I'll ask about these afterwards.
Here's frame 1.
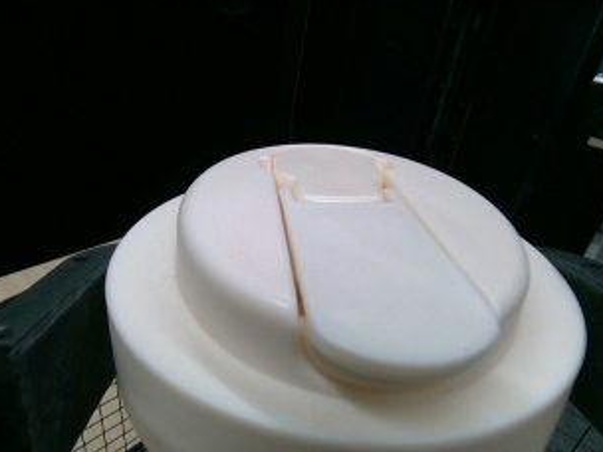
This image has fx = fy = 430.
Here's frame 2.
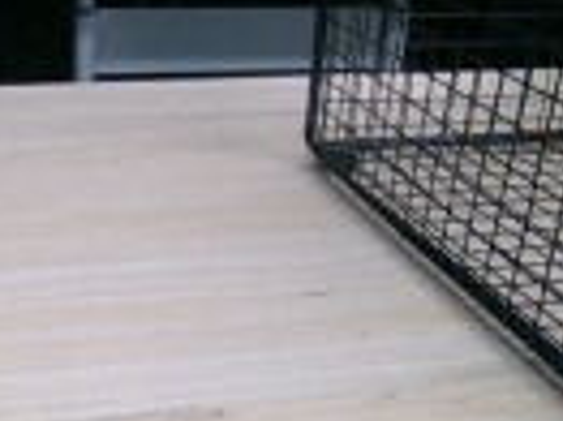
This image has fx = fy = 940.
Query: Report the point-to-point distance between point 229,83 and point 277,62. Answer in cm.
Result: 159.9
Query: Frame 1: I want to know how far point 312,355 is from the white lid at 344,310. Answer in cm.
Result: 0.7
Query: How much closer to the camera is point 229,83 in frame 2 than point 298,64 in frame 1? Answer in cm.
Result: 86.5
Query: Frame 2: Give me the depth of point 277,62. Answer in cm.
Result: 213.4
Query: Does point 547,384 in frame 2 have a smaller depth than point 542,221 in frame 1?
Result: yes
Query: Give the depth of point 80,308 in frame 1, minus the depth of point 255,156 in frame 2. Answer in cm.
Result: -37.8
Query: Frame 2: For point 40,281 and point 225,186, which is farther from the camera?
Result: point 225,186
